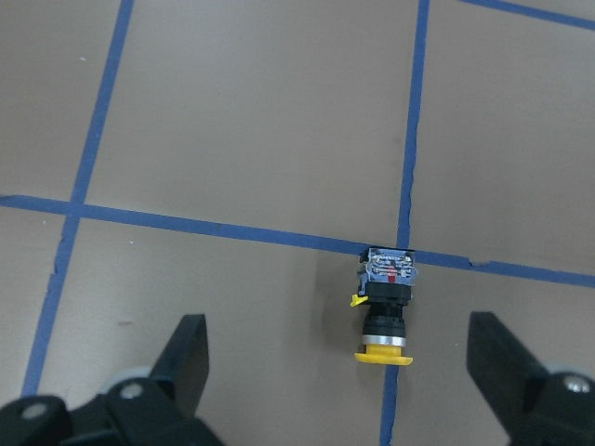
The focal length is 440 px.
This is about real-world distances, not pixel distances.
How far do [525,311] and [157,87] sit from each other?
331mm

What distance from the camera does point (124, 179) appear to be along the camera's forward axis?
12.46 inches

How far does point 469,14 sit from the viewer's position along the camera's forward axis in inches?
14.99

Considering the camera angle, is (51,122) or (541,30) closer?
(51,122)

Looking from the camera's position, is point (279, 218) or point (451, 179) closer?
point (279, 218)

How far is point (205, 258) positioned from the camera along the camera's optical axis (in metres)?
0.313

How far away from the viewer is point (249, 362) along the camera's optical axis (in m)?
0.302

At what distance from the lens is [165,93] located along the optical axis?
1.093 feet

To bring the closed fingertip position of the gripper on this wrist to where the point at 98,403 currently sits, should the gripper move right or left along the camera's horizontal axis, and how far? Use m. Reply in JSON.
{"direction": "left", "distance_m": 0.058}

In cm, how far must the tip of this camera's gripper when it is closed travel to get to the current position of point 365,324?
14.6

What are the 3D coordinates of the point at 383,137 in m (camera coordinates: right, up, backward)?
(0.063, 0.068, -0.348)

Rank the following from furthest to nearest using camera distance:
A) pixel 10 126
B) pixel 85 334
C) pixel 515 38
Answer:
1. pixel 515 38
2. pixel 10 126
3. pixel 85 334

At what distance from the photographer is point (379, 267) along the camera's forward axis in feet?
0.974

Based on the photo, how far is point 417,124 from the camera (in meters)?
0.354

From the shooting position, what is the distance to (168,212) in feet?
1.036

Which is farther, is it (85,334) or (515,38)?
(515,38)

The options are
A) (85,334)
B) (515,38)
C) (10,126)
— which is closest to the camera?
(85,334)

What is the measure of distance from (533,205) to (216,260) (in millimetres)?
256

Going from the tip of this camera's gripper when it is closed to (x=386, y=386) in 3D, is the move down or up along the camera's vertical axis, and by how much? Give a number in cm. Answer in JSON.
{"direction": "down", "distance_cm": 8.0}

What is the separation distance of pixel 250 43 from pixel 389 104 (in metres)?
0.122

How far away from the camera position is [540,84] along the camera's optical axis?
37.6 cm

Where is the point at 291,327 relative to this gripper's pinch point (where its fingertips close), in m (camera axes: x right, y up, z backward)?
(-0.021, -0.037, -0.151)

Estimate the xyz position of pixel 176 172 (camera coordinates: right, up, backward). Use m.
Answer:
(-0.096, 0.037, -0.322)

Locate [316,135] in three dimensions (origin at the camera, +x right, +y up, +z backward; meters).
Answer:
(0.009, 0.068, -0.341)

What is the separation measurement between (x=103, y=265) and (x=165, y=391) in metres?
0.223

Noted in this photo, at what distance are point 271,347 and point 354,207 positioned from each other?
0.121 meters

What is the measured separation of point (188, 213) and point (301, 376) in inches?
5.60
